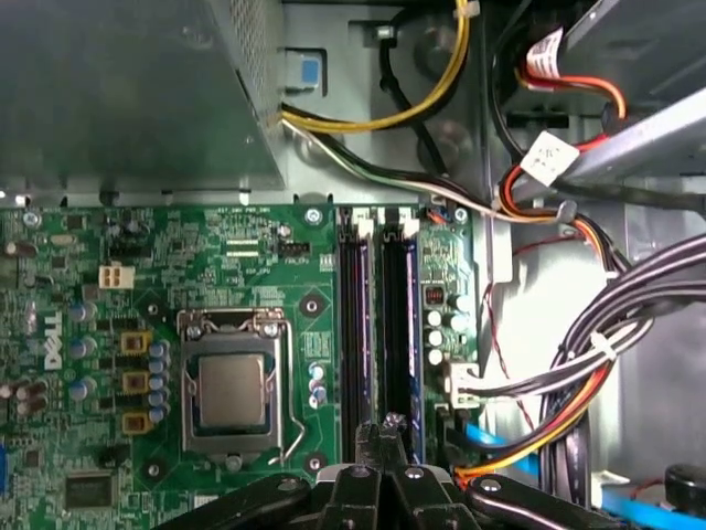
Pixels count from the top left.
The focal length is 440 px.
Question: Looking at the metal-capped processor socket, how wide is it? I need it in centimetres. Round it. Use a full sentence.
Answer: Edge to edge, the metal-capped processor socket spans 3cm.

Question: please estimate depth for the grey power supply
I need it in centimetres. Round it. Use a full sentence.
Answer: The range from the camera to the grey power supply is 11cm.

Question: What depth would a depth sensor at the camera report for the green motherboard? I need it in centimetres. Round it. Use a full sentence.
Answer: The scene depth at the green motherboard is 20cm.

